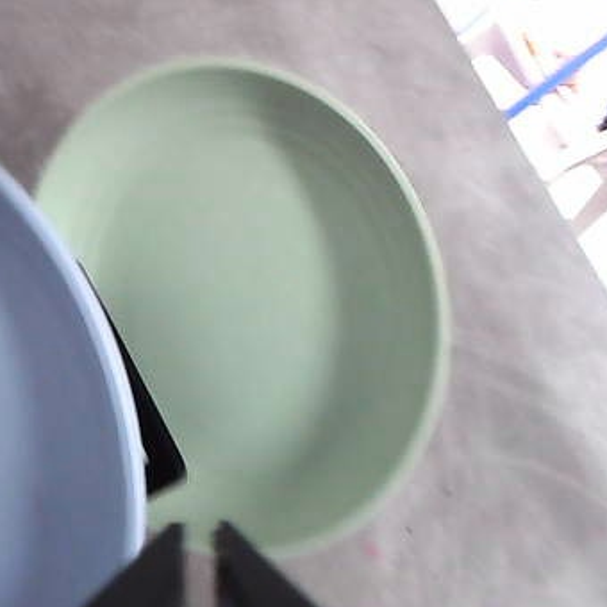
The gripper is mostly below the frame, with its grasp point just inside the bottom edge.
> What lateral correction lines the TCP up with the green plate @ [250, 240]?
Probably 2.1 cm to the right.
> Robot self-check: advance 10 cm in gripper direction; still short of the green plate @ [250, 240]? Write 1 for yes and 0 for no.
1
